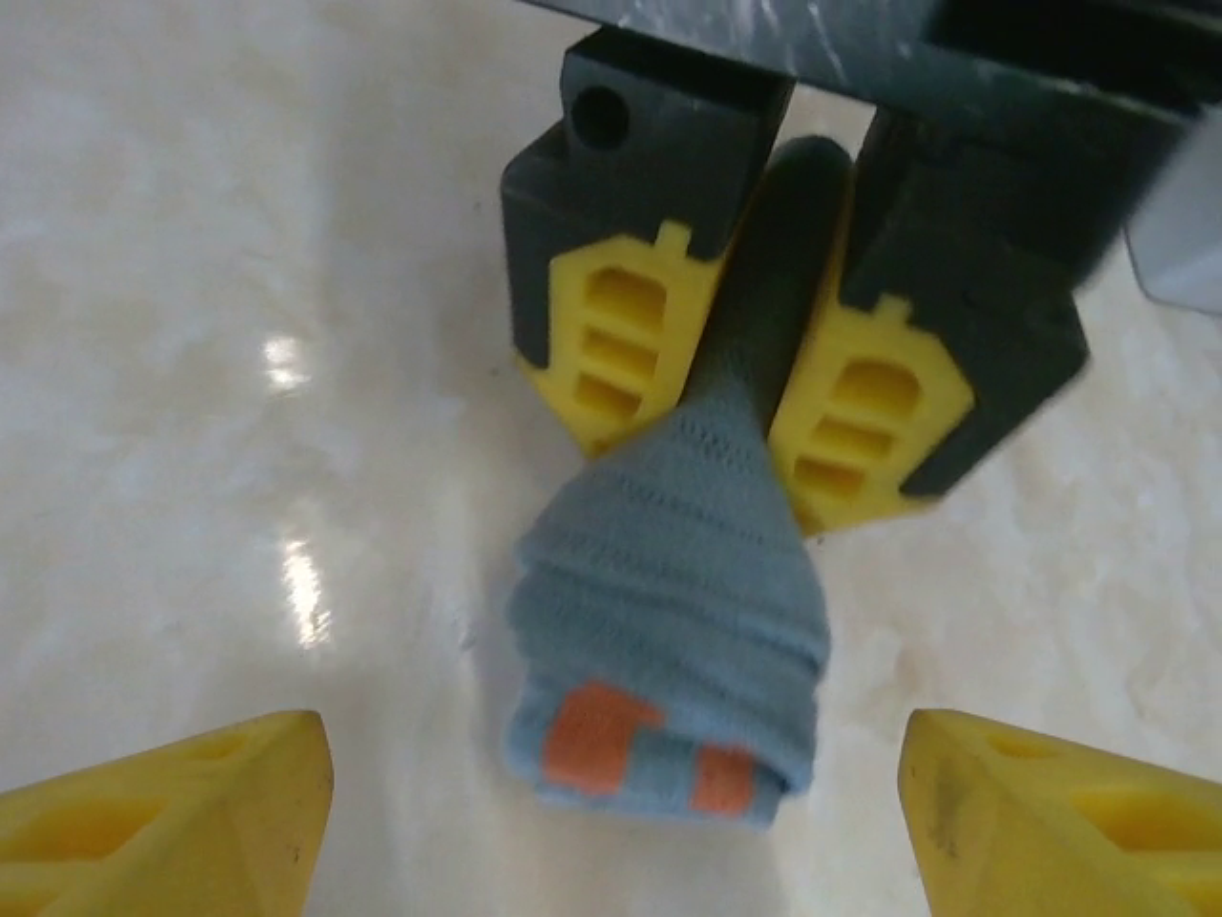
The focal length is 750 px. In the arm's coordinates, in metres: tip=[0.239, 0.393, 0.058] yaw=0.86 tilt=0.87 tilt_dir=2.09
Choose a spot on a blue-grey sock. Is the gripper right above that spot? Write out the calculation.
Blue-grey sock: at (669, 593)
Where the gripper would land: (593, 750)
Gap right in the image ≈ 0.007 m
Gap up in the image ≈ 0.021 m
Image right, in the arm's axes = (cos(yaw), sin(yaw)) = (cos(0.86), sin(0.86)) = (0.652, 0.758)
Image up, in the arm's axes = (-sin(yaw), cos(yaw)) = (-0.758, 0.652)
Move = gap right × image right + gap up × image up = 0.007 × (0.652, 0.758) + 0.021 × (-0.758, 0.652) = (-0.011, 0.019) m
Goal = tip + move = (0.239, 0.393) + (-0.011, 0.019) = (0.228, 0.412) m
Distance to move = √((-0.011)² + 0.019²) = 0.022 m
Lined up (within 0.02 m)? 0.022 ≥ 0.02, so no
